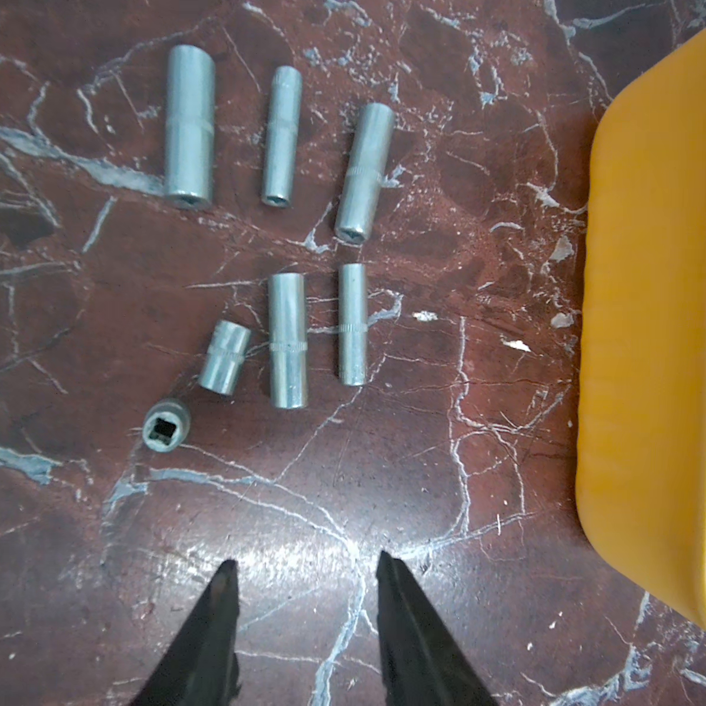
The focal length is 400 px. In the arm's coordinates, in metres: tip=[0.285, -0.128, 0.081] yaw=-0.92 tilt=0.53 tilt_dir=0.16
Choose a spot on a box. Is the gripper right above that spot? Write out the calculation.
Box: at (651, 366)
Spot straight below the gripper: (266, 484)
Offset right in the picture ≈ 0.140 m
Offset up in the picture ≈ 0.044 m
Picture right, in the arm's axes = (cos(yaw), sin(yaw)) = (cos(-0.92), sin(-0.92)) = (0.606, -0.796)
Picture up, in the arm's axes = (-sin(yaw), cos(yaw)) = (0.796, 0.606)
Move = offset right × picture right + offset up × picture up = 0.140 × (0.606, -0.796) + 0.044 × (0.796, 0.606) = (0.120, -0.085) m
New position = tip + move = (0.285, -0.128) + (0.120, -0.085) = (0.405, -0.213) m
Length of the move = √(0.120² + (-0.085)²) = 0.147 m
Lined up (within 0.02 m)? 0.147 ≥ 0.02, so no
